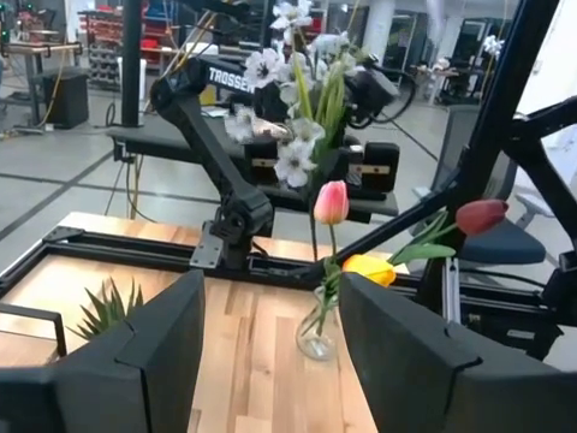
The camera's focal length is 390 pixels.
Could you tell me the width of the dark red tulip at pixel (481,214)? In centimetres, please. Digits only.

3.0

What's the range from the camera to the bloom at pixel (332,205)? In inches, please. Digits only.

17.0

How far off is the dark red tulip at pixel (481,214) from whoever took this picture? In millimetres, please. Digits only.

392

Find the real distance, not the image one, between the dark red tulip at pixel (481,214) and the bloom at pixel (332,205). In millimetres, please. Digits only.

148

